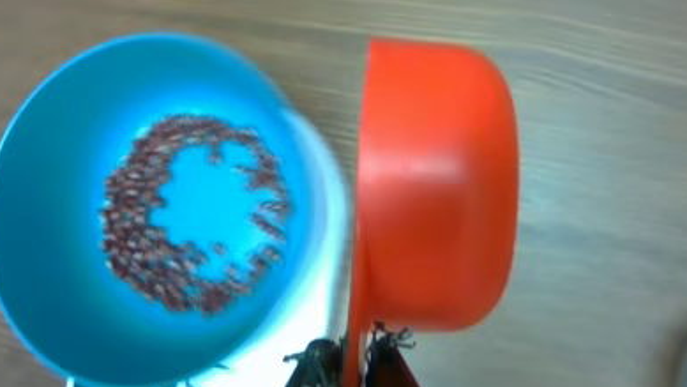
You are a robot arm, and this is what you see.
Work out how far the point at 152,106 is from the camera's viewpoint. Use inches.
12.7 inches

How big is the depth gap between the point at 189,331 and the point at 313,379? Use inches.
9.3 inches

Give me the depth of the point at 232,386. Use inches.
13.2 inches

